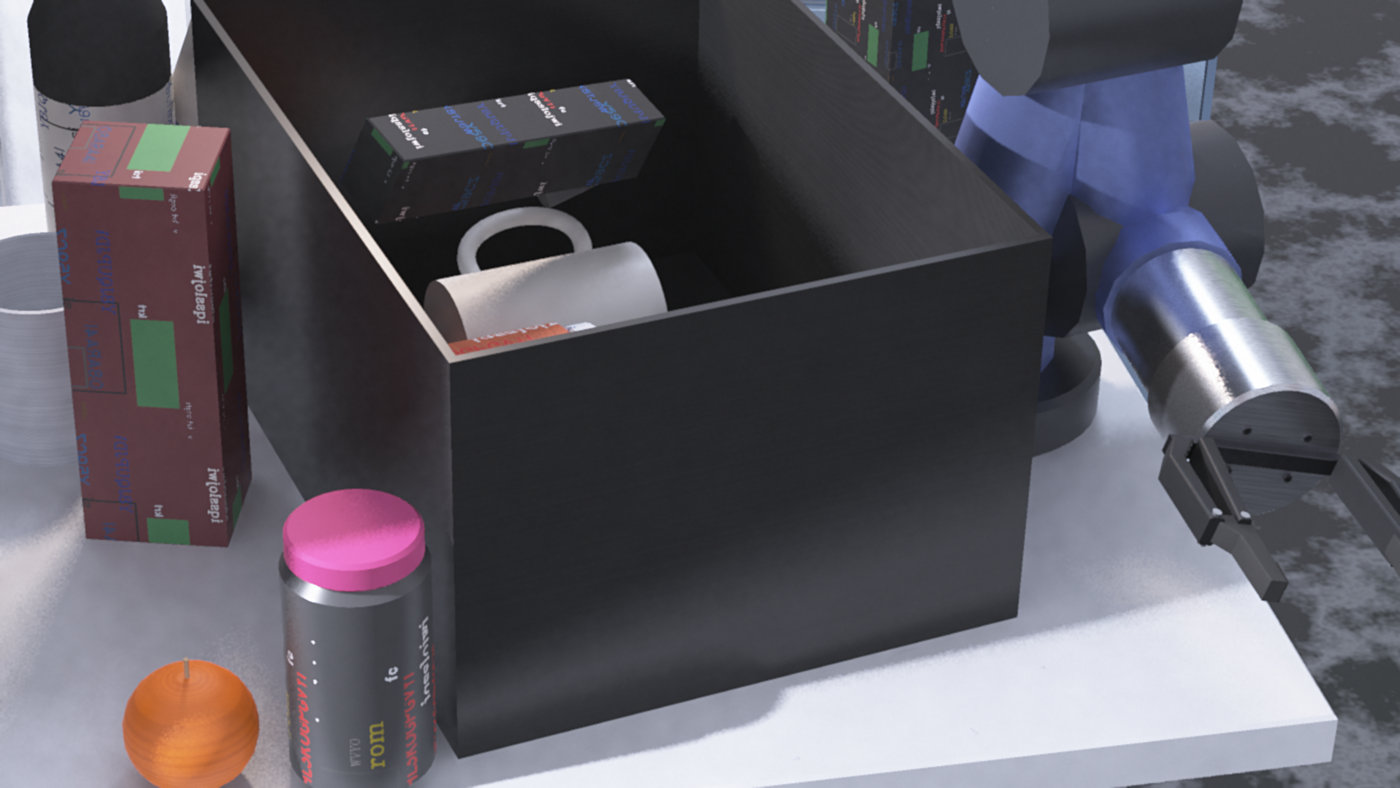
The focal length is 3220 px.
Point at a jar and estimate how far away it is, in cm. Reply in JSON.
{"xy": [358, 641], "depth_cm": 143.6}
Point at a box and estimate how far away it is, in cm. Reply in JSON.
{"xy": [500, 150], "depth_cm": 167.3}
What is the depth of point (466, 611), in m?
1.48
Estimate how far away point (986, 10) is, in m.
1.58
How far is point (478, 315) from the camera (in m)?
1.71
